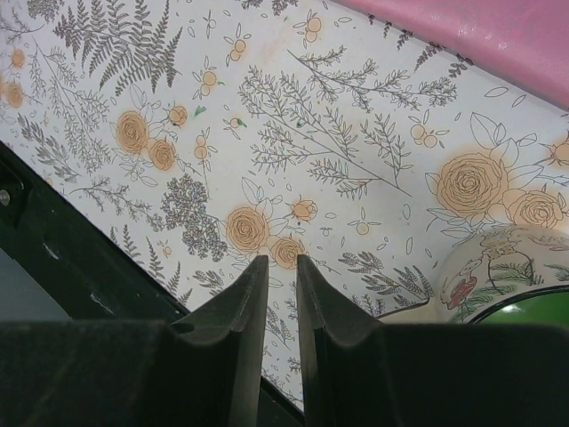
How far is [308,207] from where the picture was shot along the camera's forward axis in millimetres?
272

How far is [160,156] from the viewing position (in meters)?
0.320

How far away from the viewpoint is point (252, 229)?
0.295 meters

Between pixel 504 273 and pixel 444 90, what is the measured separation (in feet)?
0.422

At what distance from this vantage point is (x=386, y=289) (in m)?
0.260

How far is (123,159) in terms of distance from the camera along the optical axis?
33.9 centimetres

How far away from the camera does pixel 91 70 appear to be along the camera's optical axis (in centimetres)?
33.5

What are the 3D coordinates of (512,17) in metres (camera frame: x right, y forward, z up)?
(0.129, 0.195, 0.113)

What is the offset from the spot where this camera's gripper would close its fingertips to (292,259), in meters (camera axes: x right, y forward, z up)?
(0.007, 0.137, -0.015)

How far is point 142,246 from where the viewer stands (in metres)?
0.348

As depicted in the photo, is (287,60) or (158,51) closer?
(287,60)

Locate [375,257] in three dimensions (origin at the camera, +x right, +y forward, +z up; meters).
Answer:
(0.067, 0.259, -0.030)

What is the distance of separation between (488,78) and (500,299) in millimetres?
147

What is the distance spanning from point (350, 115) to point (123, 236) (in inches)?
10.08

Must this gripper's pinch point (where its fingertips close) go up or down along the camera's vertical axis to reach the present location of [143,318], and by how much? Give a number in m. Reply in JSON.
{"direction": "down", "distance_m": 0.087}

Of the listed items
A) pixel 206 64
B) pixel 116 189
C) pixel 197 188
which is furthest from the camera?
pixel 116 189

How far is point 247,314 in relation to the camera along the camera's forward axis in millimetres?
84

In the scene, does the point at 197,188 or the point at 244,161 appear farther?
the point at 197,188

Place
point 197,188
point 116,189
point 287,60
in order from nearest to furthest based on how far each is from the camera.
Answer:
point 287,60 → point 197,188 → point 116,189

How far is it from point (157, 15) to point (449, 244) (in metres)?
0.297

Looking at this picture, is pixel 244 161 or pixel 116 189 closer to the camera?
pixel 244 161

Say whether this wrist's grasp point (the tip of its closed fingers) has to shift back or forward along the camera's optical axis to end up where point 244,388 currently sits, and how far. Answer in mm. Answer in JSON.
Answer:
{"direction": "back", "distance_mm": 83}

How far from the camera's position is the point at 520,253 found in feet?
0.533

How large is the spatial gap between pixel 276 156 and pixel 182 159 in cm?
9.1

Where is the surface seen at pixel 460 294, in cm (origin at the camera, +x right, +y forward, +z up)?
(8.4, 16.6, -3.7)

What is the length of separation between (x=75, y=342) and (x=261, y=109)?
0.849 feet

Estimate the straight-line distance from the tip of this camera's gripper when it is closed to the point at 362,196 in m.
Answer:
0.125
